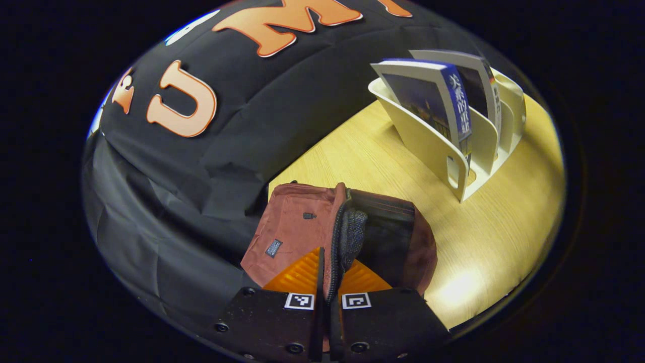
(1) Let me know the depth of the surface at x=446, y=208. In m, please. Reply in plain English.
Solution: Along the camera's viewing axis, the surface at x=446, y=208 is 0.229 m out.
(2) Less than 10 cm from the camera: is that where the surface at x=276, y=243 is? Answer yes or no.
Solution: No
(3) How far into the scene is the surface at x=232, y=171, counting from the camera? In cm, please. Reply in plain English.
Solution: Measured from the camera, the surface at x=232, y=171 is 60.6 cm away.
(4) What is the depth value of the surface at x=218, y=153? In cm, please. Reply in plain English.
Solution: The surface at x=218, y=153 sits 51.6 cm from the camera.
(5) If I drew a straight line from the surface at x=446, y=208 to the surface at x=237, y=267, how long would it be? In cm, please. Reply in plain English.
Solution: A string stretched from the surface at x=446, y=208 to the surface at x=237, y=267 would measure 86.9 cm.
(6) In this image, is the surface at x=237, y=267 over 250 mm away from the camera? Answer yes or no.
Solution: Yes
